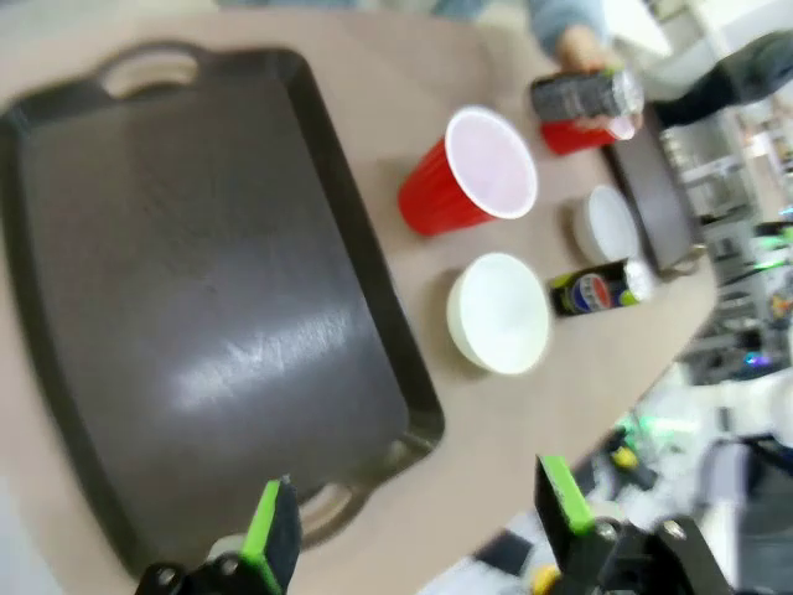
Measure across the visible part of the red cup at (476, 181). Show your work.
Physical span ≈ 11.8 cm
Endpoints: (438, 234), (515, 130)
Apparent span = sqrt((515 - 438)^2 + (234 - 130)^2) = 129 px
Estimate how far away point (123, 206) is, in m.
0.289
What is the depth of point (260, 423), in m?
0.320
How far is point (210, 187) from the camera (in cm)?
32.8
